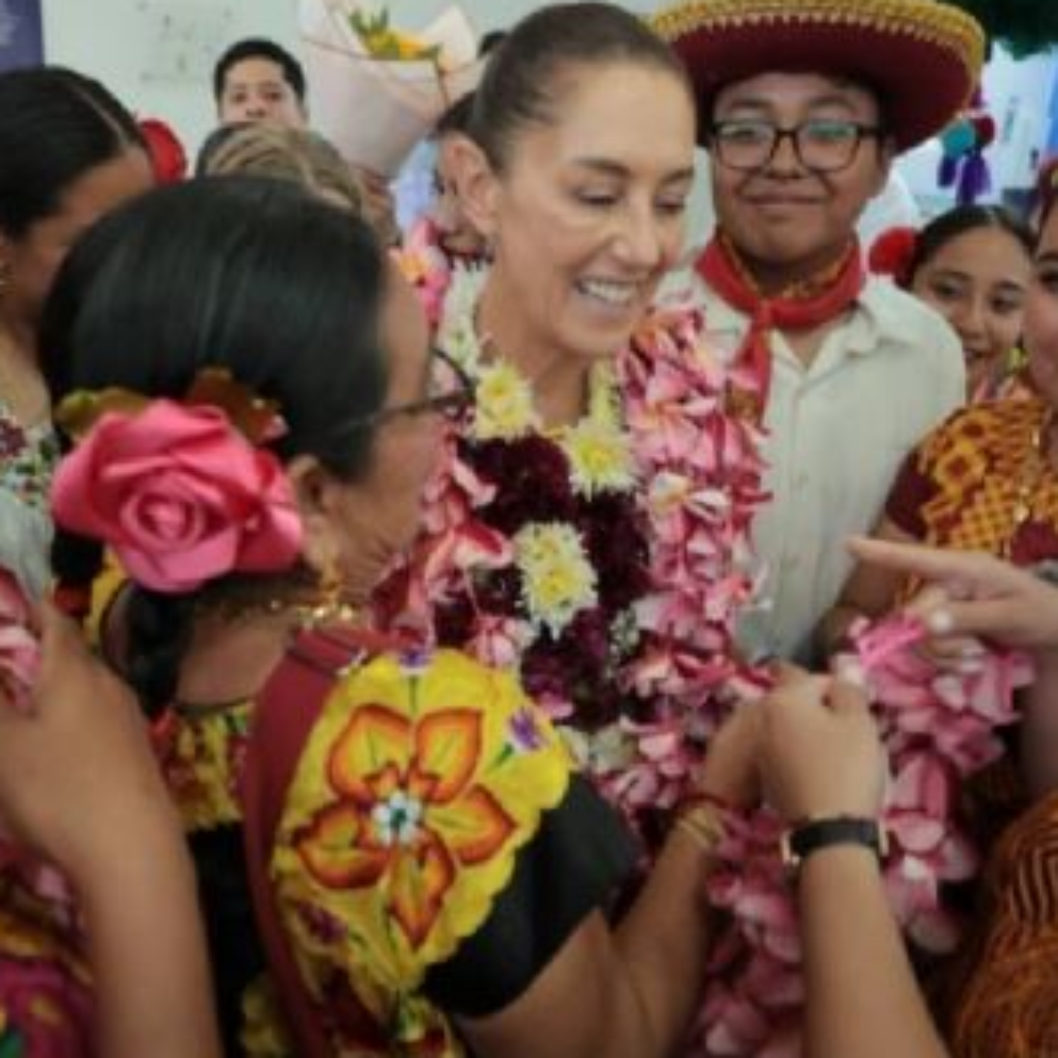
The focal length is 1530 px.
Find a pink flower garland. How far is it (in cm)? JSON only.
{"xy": [679, 560], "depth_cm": 103.9}
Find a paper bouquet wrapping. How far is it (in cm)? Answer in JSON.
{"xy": [381, 75], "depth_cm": 185.3}
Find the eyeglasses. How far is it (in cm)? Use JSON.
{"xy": [803, 135], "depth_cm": 127.0}
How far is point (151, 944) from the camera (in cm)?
59.4
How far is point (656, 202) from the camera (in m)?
1.041
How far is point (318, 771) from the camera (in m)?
0.632
